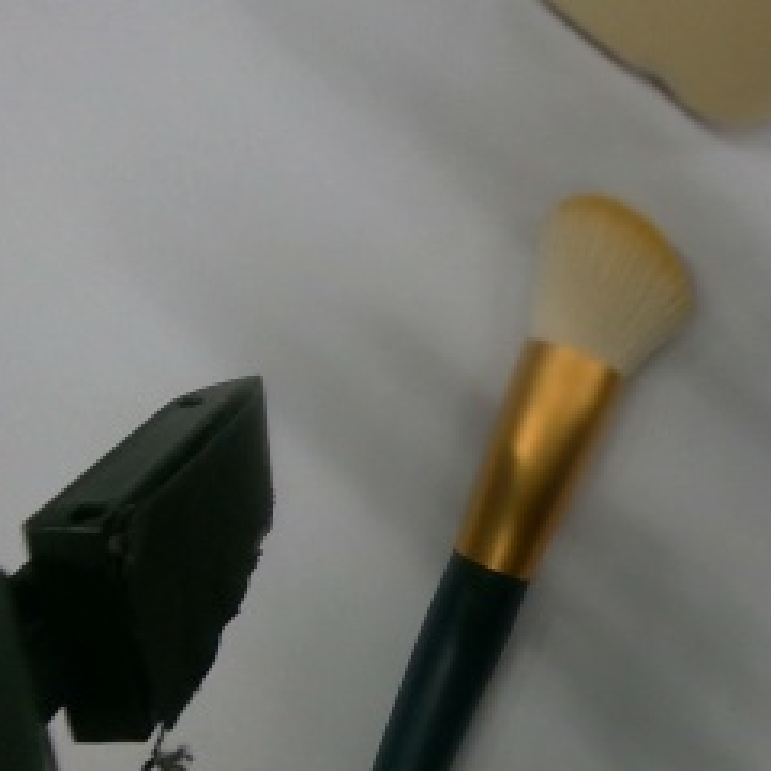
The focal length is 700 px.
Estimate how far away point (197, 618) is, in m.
0.074
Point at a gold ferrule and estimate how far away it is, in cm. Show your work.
Pixel: (563, 383)
Edge pixels: (486, 563), (578, 355)
Apparent size = sqrt((578 - 486)^2 + (563 - 355)^2) = 227 px
Physical size: about 4.5 cm
Depth = focal length * physical size / apparent size = 700 * 4.5 / 227 = 13.9 cm
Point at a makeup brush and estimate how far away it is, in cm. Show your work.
Pixel: (611, 303)
Edge pixels: (484, 688), (636, 214)
Apparent size = sqrt((636 - 484)^2 + (688 - 214)^2) = 498 px
Physical size: about 9.8 cm
Depth = focal length * physical size / apparent size = 700 * 9.8 / 498 = 13.8 cm
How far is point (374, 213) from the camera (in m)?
0.158
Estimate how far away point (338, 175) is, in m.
0.159
